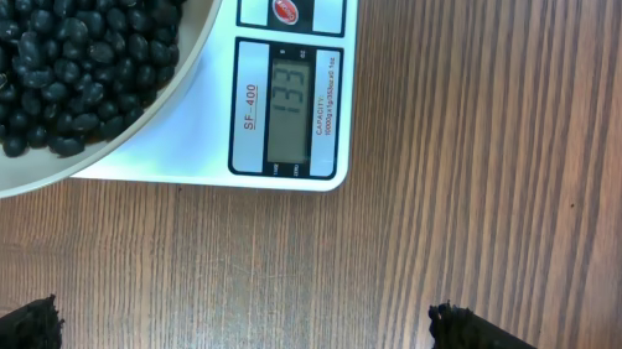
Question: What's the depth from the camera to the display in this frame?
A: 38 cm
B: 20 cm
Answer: B

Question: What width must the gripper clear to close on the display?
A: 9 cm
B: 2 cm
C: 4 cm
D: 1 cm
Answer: B

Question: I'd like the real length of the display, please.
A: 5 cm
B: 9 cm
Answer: A

